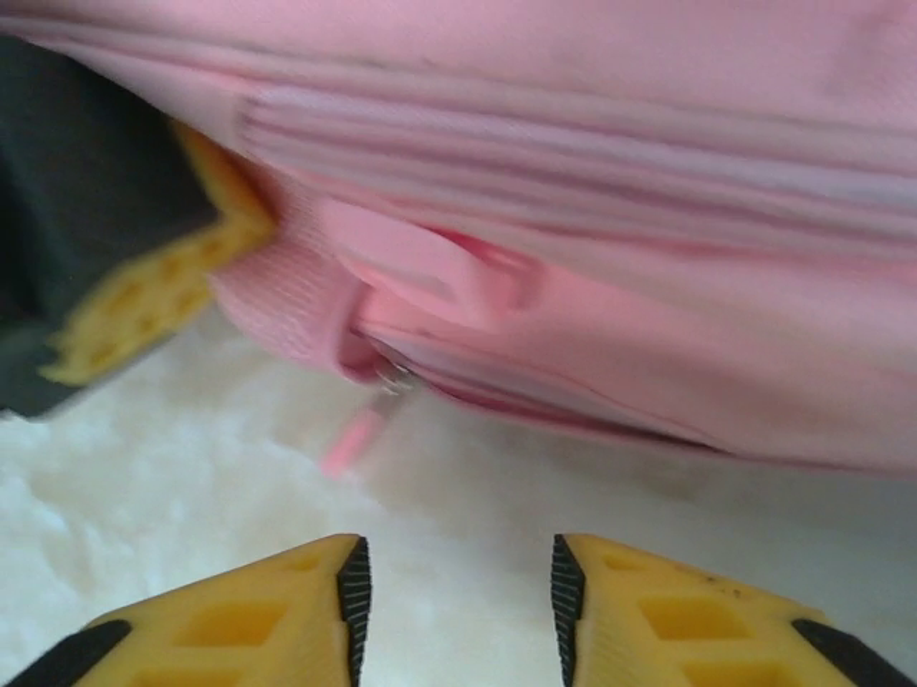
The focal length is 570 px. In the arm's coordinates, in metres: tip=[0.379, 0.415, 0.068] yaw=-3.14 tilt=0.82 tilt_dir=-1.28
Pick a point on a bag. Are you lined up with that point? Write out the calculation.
Bag: at (616, 221)
Spot straight below the gripper: (523, 553)
Error right in the picture ≈ 0.029 m
Error up in the picture ≈ 0.051 m
Picture right, in the arm's axes = (cos(yaw), sin(yaw)) = (cos(-3.14), sin(-3.14)) = (-1.000, -0.002)
Picture up, in the arm's axes = (-sin(yaw), cos(yaw)) = (0.002, -1.000)
Move = error right · picture right + error up · picture up = 0.029 · (-1.000, -0.002) + 0.051 · (0.002, -1.000) = (-0.029, -0.051) m
New position = tip + move = (0.379, 0.415) + (-0.029, -0.051) = (0.350, 0.364) m
Distance to move = √((-0.029)² + (-0.051)²) = 0.059 m
Lined up (within 0.02 m)? 0.059 ≥ 0.02, so no
